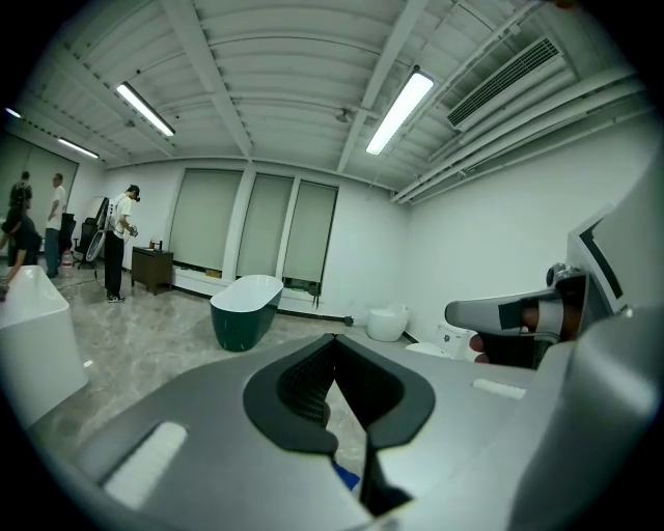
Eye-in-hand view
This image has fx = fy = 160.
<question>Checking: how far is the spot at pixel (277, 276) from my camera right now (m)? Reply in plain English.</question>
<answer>About 2.69 metres.</answer>
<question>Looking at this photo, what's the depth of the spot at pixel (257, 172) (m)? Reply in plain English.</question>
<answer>The spot at pixel (257, 172) sits about 2.62 metres away.</answer>
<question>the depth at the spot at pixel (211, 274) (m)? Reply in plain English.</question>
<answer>Maybe 2.45 metres.</answer>
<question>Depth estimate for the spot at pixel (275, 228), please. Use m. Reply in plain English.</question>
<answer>I'd estimate 2.74 metres.</answer>
